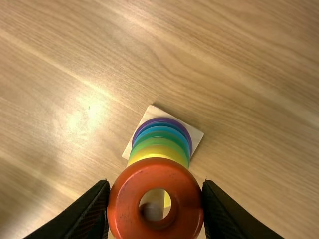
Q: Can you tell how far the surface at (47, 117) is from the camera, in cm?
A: Approximately 28.8 cm.
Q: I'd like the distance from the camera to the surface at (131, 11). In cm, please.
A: Approximately 26.5 cm.
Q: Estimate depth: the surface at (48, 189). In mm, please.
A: Approximately 300 mm.
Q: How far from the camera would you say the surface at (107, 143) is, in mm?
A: Approximately 287 mm.
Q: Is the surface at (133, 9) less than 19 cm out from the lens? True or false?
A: False.
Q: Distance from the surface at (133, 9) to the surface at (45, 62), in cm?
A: Approximately 14.7 cm.
